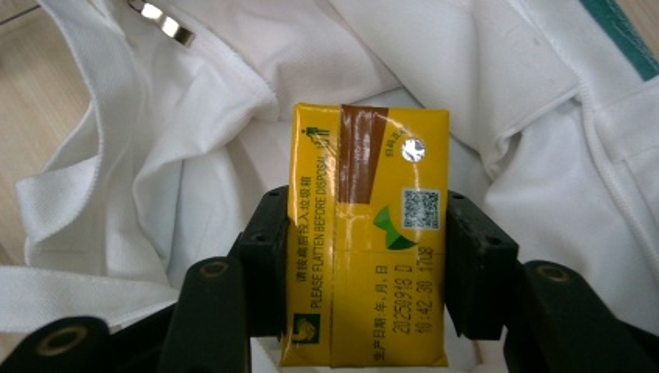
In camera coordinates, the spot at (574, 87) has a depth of 14 cm.
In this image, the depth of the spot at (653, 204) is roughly 14 cm.
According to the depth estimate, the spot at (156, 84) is 17 cm from the camera.
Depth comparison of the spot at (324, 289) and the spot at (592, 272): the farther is the spot at (592, 272).
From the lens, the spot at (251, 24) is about 18 cm away.
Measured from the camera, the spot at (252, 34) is 18 cm away.
